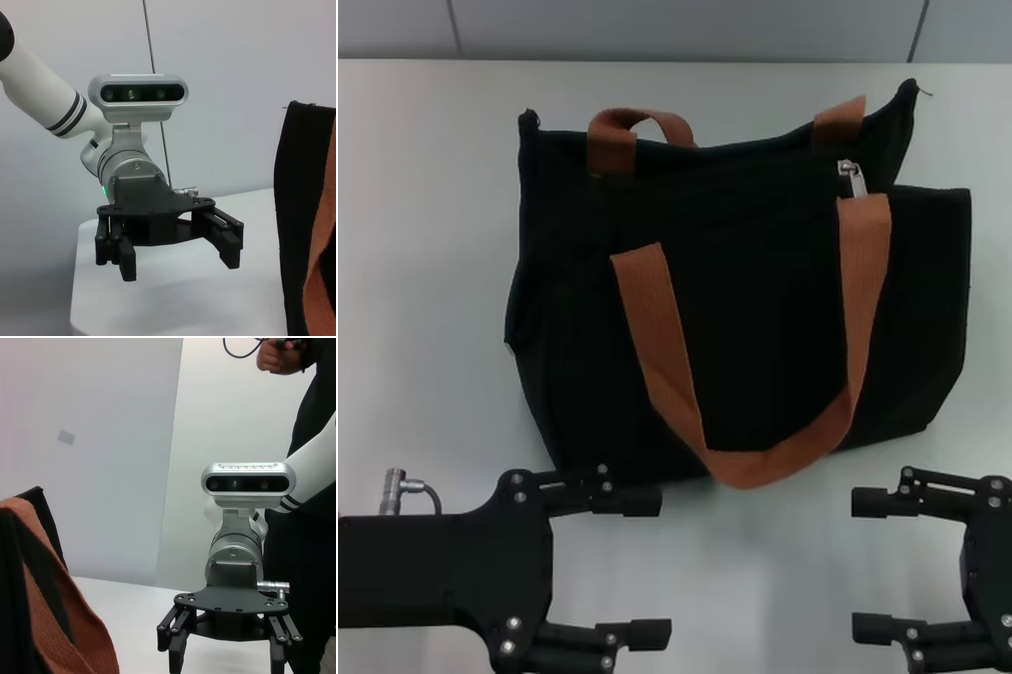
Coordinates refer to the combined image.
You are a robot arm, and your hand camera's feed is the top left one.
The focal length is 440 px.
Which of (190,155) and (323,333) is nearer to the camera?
(323,333)

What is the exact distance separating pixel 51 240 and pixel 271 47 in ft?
1.849

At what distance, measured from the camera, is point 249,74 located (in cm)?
87.1

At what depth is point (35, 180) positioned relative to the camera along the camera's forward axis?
2.736 feet

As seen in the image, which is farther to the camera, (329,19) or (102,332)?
(329,19)

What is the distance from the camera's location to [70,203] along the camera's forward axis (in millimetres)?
854

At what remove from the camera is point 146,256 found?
2.082 feet

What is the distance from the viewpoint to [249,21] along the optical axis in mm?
851

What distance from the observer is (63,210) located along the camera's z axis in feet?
2.802

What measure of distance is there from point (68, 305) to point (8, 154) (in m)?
0.323

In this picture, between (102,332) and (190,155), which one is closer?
(102,332)

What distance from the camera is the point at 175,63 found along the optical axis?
84.1cm

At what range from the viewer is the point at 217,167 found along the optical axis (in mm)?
894

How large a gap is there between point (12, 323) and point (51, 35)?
0.559 m

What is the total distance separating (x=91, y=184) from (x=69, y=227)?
0.310 ft

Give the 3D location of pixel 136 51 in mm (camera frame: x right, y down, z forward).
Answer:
(-59, -215, 825)

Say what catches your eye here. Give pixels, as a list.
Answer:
- bag [302,212]

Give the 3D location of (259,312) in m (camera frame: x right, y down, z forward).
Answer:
(0.092, 0.145, 0.453)
